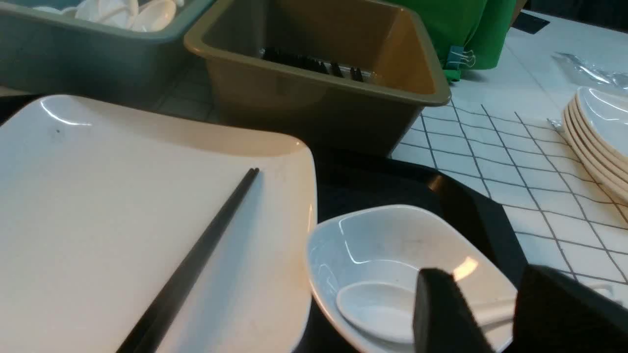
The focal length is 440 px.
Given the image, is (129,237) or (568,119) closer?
(129,237)

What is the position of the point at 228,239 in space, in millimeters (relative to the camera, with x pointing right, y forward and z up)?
(-66, 314, -39)

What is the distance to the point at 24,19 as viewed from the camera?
1.145 ft

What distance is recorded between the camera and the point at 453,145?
1.674 ft

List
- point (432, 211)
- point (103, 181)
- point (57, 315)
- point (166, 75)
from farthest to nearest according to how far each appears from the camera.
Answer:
point (166, 75) > point (432, 211) > point (103, 181) > point (57, 315)

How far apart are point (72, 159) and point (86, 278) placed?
0.403 ft

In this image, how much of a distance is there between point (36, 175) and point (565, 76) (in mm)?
858

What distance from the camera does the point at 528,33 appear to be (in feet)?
3.553

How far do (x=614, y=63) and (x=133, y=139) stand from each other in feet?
3.485

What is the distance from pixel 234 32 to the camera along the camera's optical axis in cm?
47.9

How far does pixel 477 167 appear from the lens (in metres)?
0.478

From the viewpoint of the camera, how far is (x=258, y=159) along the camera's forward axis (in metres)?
0.383

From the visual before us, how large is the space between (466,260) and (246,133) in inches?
8.24

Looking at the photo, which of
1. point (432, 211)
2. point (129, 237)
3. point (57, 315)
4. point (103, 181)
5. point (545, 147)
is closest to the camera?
point (57, 315)

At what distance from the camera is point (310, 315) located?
0.279m

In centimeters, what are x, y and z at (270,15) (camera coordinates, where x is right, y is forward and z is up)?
(-7.1, 60.7, 23.0)

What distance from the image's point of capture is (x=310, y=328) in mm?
272

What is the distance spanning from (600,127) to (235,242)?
0.459 m

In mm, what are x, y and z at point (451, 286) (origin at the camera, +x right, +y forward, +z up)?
(29, 100, -23)

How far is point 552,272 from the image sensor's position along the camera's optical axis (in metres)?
0.104

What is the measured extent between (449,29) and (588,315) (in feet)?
1.995

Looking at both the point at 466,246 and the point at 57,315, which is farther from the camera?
the point at 466,246

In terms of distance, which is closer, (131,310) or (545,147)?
(131,310)
